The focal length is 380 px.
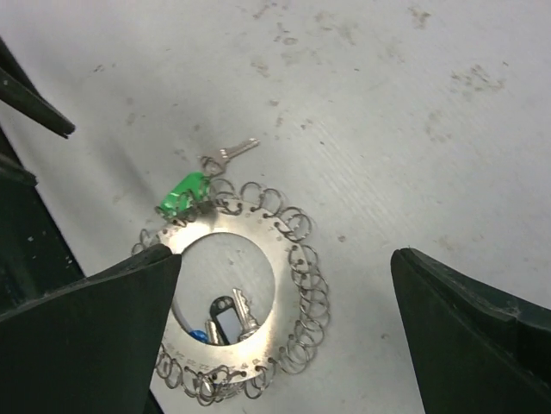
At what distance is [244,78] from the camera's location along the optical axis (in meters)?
0.317

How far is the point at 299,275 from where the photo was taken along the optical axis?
28.7cm

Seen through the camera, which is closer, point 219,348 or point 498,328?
point 498,328

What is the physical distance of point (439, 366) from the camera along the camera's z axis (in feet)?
0.324

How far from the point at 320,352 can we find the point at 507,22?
29.0 cm

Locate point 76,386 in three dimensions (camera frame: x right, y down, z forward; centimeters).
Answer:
(-4.2, 3.8, 8.0)

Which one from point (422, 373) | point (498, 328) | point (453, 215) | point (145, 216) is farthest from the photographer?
point (145, 216)

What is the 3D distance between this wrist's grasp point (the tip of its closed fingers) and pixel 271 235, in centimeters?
14.6

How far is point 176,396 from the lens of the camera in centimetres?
29.5

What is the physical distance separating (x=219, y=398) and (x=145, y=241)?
137mm

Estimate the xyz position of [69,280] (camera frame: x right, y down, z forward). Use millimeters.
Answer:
(-177, 63, 327)

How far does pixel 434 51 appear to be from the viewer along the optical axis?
0.945 ft

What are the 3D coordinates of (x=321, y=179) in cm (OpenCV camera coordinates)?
(3.6, -2.1, 29.3)

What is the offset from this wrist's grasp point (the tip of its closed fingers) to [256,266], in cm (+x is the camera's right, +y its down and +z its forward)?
(-1.8, 2.8, 14.6)

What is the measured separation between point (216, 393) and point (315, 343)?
0.087m

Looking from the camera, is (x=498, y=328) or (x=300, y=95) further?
(x=300, y=95)

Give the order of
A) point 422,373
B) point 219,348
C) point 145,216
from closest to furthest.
point 422,373
point 219,348
point 145,216

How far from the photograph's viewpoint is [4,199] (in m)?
0.350

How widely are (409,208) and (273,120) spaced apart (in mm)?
129

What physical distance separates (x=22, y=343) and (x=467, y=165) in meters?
0.285

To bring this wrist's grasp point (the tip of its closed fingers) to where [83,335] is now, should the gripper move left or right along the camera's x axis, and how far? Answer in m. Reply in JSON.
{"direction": "left", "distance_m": 0.045}

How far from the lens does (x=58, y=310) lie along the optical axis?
0.271 ft

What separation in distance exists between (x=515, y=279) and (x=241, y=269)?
201mm

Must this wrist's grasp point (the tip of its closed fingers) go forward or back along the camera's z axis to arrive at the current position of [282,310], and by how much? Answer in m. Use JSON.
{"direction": "forward", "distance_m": 0.137}

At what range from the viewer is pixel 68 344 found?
0.252 ft

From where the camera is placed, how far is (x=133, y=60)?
342 mm

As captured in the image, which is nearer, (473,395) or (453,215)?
(473,395)
